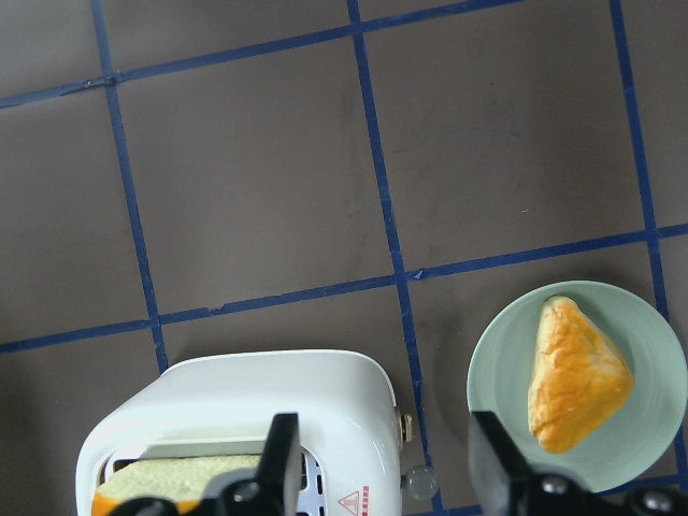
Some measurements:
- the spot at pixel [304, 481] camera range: 33.4 centimetres
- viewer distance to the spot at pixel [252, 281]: 48.7 centimetres
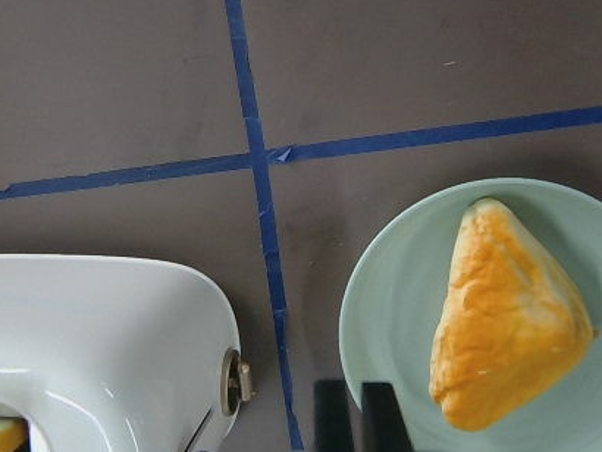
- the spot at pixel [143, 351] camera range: 33.8 centimetres
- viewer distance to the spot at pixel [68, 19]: 43.2 centimetres
